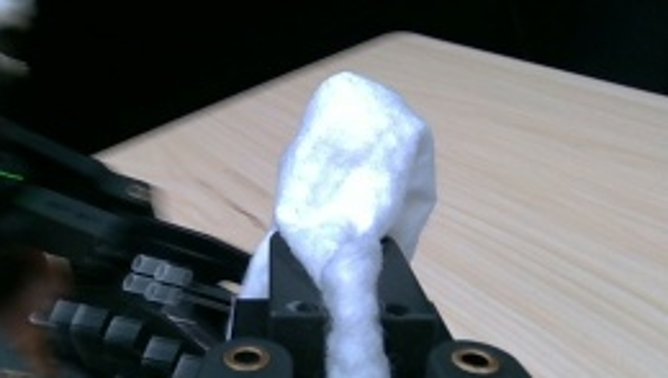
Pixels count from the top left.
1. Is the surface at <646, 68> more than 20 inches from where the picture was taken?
yes
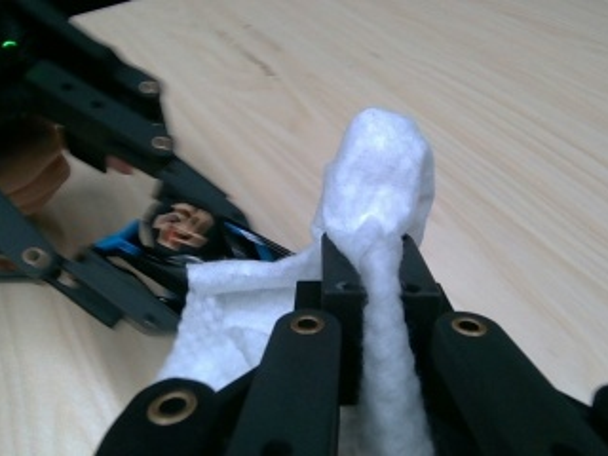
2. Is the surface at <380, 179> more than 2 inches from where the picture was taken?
yes
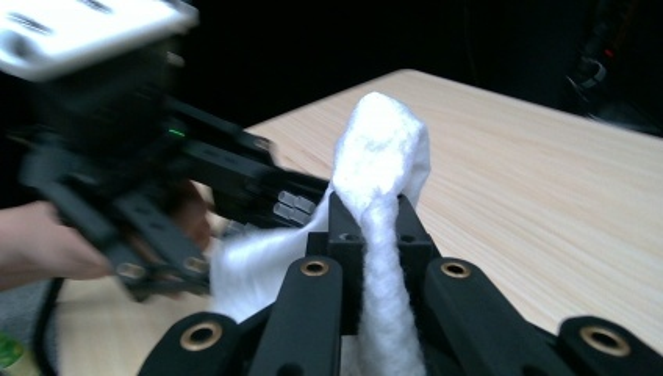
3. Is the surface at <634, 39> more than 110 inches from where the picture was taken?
no
